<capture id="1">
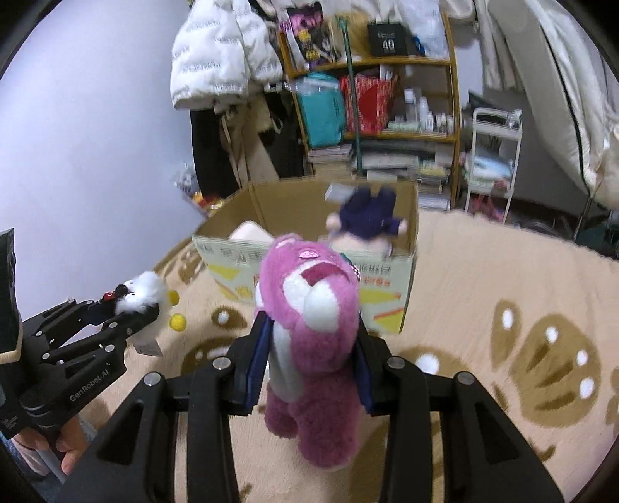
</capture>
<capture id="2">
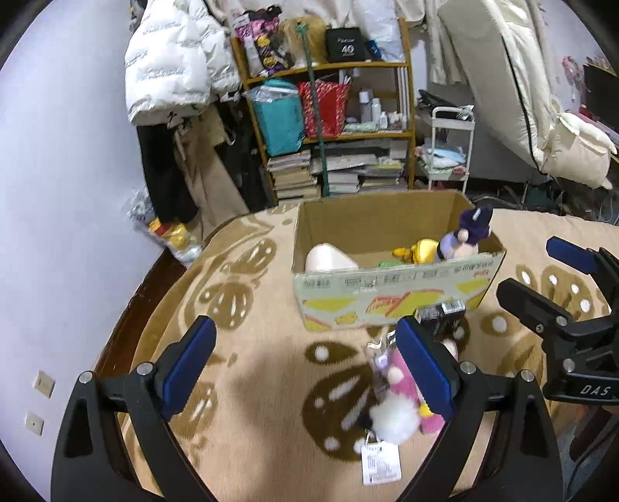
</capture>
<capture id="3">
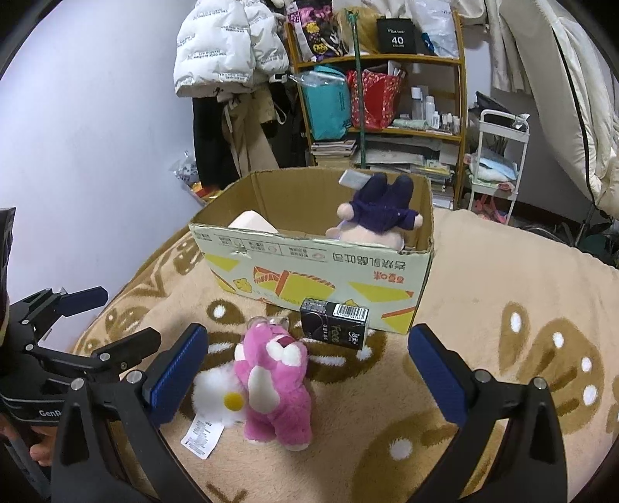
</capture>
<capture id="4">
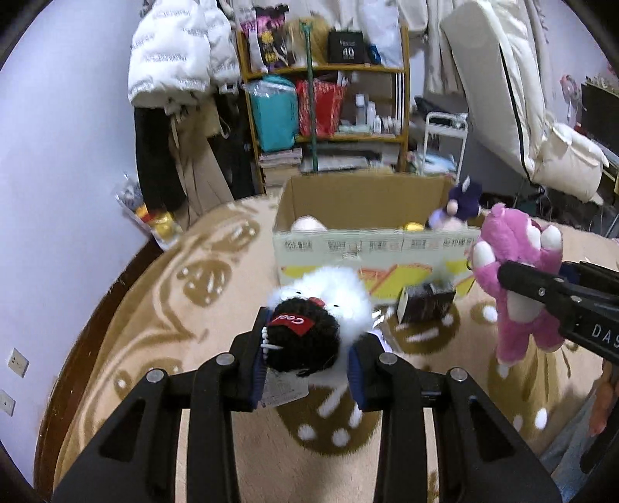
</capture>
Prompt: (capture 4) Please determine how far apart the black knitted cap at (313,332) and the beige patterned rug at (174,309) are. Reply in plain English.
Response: I get 294 mm.

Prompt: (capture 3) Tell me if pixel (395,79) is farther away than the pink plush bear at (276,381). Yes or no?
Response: yes

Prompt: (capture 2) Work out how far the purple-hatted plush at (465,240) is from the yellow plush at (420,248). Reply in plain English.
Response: About 99 mm apart.

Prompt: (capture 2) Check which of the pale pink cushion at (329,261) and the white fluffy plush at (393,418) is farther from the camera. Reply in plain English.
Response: I think the pale pink cushion.

